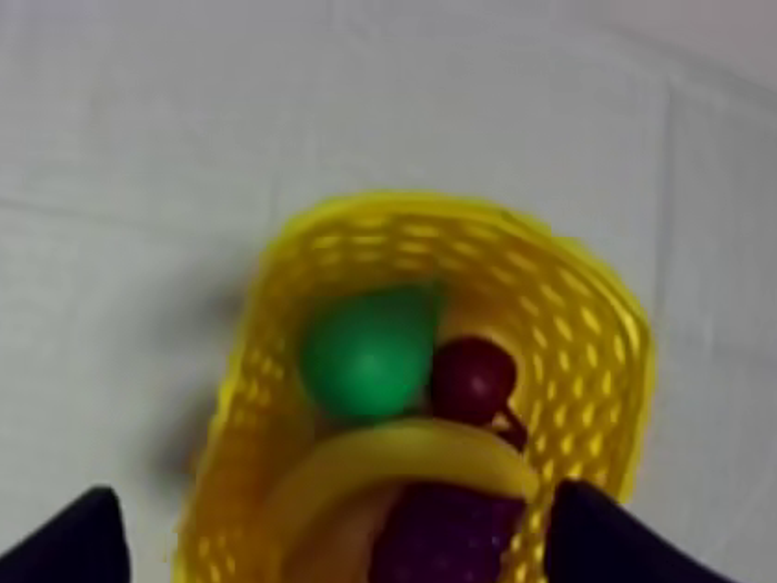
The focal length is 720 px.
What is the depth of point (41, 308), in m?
0.369
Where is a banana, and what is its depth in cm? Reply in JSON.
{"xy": [398, 463], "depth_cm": 33.1}
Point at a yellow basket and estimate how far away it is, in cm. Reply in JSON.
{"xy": [594, 398], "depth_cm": 33.7}
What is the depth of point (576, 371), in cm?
35.2
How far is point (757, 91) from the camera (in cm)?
43.3
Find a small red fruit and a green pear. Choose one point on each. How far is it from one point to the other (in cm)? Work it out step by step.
Small red fruit: at (472, 376), depth ≈ 34.0 cm
Green pear: at (363, 352), depth ≈ 32.7 cm
Difference across the image ≈ 5.3 cm
Depth difference = 34.0 - 32.7 = 1.3 cm
Straight-line distance = sqrt(difference across the image^2 + depth difference^2) = sqrt(5.3^2 + 1.3^2) = 5.5 cm
